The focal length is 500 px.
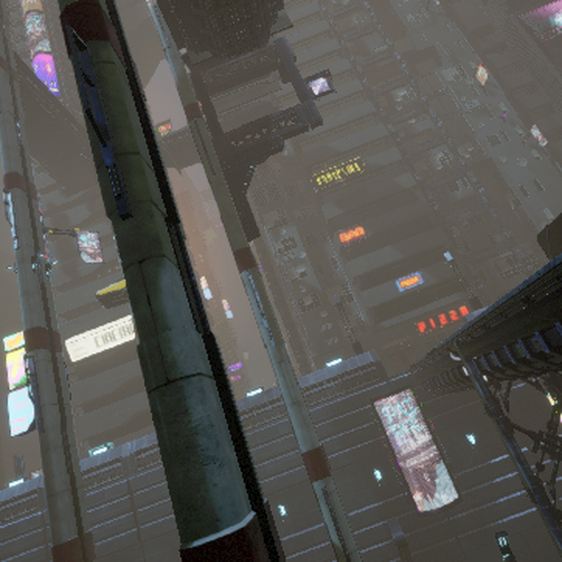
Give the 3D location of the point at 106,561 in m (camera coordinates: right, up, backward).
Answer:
(-10.95, -16.94, -33.37)

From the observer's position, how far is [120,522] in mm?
33601

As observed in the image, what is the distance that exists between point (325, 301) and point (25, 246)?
28.0 meters

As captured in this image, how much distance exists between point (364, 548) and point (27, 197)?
2787cm

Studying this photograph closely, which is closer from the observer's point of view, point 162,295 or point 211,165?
point 162,295

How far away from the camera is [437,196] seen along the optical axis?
4965cm

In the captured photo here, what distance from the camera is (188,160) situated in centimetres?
4916

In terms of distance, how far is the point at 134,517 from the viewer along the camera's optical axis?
3363 cm

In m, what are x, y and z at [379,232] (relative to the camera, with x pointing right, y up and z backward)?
(8.95, 4.78, -46.17)

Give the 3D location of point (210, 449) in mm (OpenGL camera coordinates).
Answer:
(-889, -1997, -6457)

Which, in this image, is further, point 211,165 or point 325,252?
point 325,252

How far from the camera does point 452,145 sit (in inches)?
1901

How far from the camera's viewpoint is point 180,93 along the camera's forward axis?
2625cm

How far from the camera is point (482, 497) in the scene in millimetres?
31839

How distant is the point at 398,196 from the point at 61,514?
36934 mm

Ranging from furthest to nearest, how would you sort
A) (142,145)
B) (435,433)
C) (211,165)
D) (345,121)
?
(345,121) → (435,433) → (211,165) → (142,145)

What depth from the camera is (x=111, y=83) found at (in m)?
7.99

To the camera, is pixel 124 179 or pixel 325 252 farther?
pixel 325 252

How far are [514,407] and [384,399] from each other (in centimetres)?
771

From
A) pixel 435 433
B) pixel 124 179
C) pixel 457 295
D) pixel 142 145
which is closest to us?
pixel 124 179

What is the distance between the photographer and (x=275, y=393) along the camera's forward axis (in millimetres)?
35112

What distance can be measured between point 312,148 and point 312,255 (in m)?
10.9

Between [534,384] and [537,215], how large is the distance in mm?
32029
